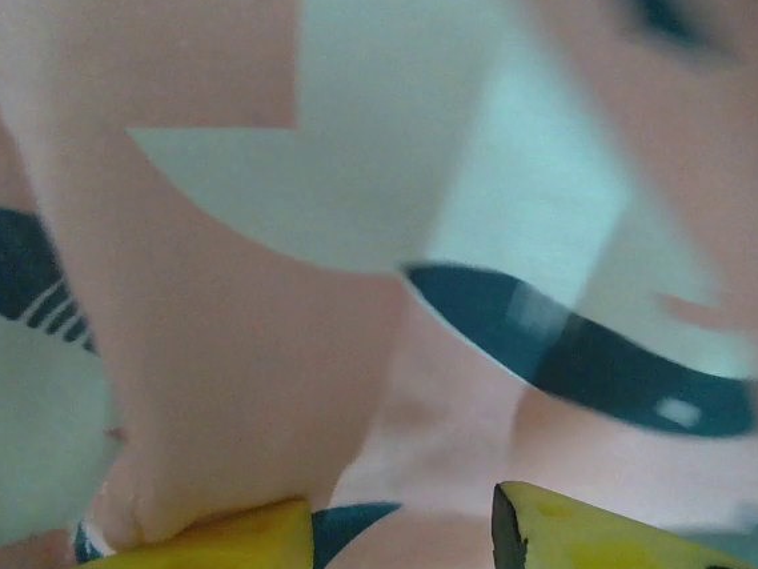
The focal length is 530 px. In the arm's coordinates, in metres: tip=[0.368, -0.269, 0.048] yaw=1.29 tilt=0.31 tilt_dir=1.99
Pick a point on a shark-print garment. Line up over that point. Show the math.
Shark-print garment: at (384, 256)
Spot straight below the gripper: (386, 474)
Offset right in the picture ≈ 0.000 m
Offset up in the picture ≈ 0.045 m
Picture right, in the arm's axes = (cos(yaw), sin(yaw)) = (cos(1.29), sin(1.29)) = (0.277, 0.961)
Picture up, in the arm's axes = (-sin(yaw), cos(yaw)) = (-0.961, 0.277)
Move = offset right · picture right + offset up · picture up = 0.000 · (0.277, 0.961) + 0.045 · (-0.961, 0.277) = (-0.043, 0.012) m
Goal = tip + move = (0.368, -0.269) + (-0.043, 0.012) = (0.325, -0.257) m
Distance to move = √((-0.043)² + 0.012²) = 0.045 m
Already lined up (within 0.02 m)? 0.045 ≥ 0.02, so no
